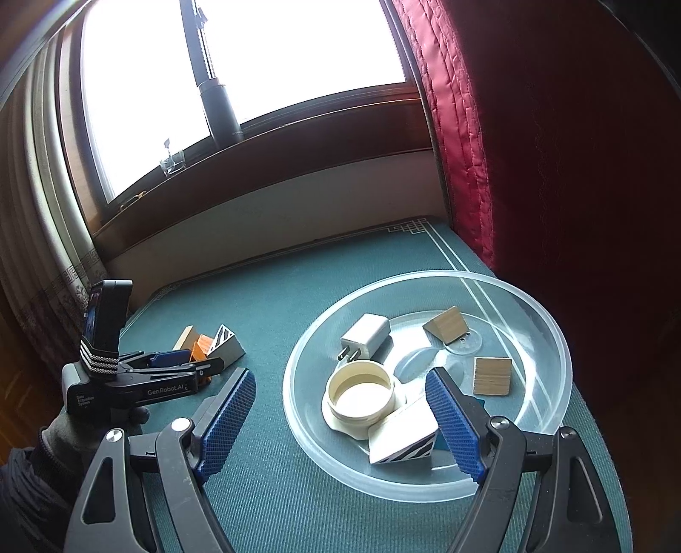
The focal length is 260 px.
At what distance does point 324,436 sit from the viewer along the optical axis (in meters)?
0.179

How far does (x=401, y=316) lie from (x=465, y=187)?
0.221m

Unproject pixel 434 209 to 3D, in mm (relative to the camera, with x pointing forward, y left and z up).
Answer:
(525, -202, 197)

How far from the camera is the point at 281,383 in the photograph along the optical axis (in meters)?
0.242

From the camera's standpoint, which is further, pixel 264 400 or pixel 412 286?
pixel 412 286

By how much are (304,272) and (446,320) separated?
279 mm

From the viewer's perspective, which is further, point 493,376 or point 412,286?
point 412,286

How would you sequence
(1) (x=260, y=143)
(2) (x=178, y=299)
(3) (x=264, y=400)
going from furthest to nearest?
(2) (x=178, y=299) > (1) (x=260, y=143) > (3) (x=264, y=400)

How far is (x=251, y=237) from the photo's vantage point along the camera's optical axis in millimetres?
574

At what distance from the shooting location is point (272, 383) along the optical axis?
0.804 ft

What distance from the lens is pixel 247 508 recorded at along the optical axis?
5.35 inches

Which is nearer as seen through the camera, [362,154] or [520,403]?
[520,403]

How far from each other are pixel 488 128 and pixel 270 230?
0.482 meters

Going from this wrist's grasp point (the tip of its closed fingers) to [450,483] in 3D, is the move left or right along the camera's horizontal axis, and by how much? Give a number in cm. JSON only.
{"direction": "right", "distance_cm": 5.3}

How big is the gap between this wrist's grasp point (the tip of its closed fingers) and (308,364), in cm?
10.1

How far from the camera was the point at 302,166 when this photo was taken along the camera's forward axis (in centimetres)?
47.9

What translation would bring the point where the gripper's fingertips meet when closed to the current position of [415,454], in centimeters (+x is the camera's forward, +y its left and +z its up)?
(1.1, -4.5, -6.1)

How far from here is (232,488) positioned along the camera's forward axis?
152 mm

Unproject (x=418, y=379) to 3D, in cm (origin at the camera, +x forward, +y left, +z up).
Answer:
(20.3, -6.3, -6.6)

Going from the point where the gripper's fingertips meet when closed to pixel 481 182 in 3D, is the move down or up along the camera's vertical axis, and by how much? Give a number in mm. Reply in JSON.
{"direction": "up", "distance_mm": 180}

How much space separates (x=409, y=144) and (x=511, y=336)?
16.52 inches

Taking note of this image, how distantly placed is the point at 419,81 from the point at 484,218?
0.869ft

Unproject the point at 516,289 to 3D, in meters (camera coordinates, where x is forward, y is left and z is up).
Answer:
(0.205, -0.163, 0.009)

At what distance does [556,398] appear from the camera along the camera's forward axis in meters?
0.116

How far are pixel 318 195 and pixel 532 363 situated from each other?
0.487 meters

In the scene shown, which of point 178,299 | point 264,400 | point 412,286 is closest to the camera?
point 264,400

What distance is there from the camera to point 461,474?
0.416ft
